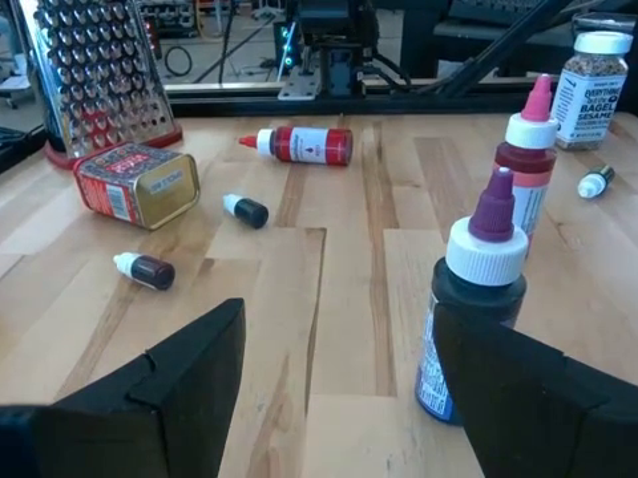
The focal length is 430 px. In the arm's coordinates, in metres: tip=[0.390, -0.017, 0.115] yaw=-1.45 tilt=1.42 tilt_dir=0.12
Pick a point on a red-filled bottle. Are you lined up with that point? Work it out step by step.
Red-filled bottle: at (527, 154)
Where the gripper would land, going straight down: below the picture
Offset right in the picture ≈ 0.125 m
Offset up in the picture ≈ 0.163 m
Picture right, in the arm's axes = (cos(yaw), sin(yaw)) = (cos(-1.45), sin(-1.45)) = (0.121, -0.993)
Picture up, in the arm's axes = (-sin(yaw), cos(yaw)) = (0.993, 0.121)
Move = offset right * picture right + offset up * picture up = 0.125 * (0.121, -0.993) + 0.163 * (0.993, 0.121) = (0.177, -0.104) m
New position = tip + move = (0.390, -0.017) + (0.177, -0.104) = (0.567, -0.121) m
Length of the move = sqrt(0.177^2 + (-0.104)^2) = 0.205 m
Lined up (within 0.02 m)? 0.205 >= 0.02, so no
